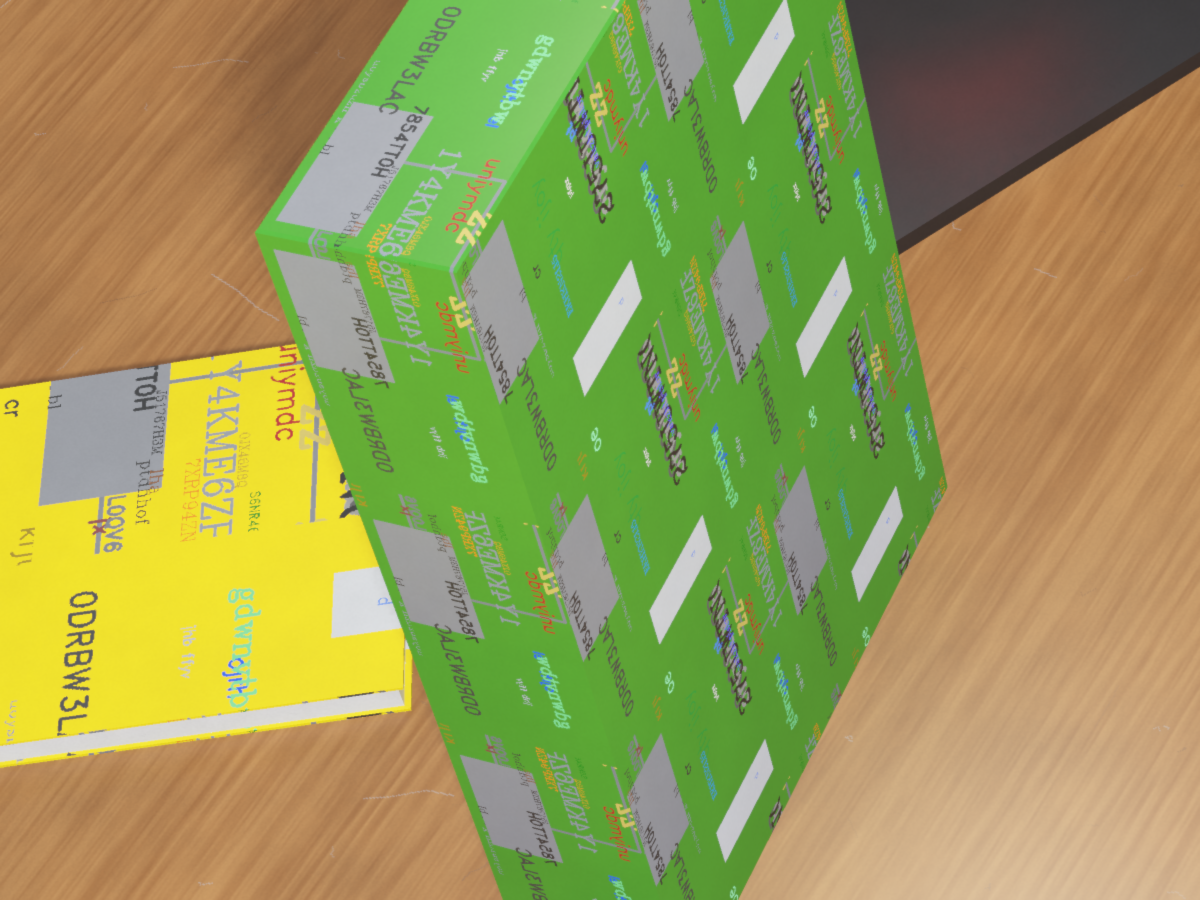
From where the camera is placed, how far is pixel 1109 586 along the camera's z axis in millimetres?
1225

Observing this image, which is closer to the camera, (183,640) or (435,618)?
(435,618)

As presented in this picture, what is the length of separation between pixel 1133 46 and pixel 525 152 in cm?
44.8

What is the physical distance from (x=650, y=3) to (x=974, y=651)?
285 mm

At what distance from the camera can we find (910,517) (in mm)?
1238

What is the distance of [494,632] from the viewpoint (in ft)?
3.47

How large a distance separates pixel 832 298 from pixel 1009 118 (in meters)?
0.23

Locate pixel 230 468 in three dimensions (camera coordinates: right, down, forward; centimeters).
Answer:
(-11.7, 0.6, 131.4)

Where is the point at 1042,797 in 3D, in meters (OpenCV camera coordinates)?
(0.125, 0.099, 1.178)

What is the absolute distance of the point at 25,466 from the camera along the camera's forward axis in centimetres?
133.2

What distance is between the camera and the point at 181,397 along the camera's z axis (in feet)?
4.39

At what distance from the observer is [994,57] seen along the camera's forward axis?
137.6 cm

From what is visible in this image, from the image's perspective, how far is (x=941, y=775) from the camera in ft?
3.91

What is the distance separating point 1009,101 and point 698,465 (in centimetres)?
31.4

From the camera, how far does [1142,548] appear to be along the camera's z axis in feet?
4.04

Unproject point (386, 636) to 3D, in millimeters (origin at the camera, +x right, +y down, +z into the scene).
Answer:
(-64, 56, 1253)

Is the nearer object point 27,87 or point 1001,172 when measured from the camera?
point 1001,172

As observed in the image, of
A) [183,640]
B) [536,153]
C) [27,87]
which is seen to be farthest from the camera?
[27,87]

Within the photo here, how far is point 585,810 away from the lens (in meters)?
1.10

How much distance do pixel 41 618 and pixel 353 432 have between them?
300 mm

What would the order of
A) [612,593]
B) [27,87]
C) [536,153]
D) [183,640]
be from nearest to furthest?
1. [536,153]
2. [612,593]
3. [183,640]
4. [27,87]

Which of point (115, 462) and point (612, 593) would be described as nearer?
point (612, 593)

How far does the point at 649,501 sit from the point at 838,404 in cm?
11.9
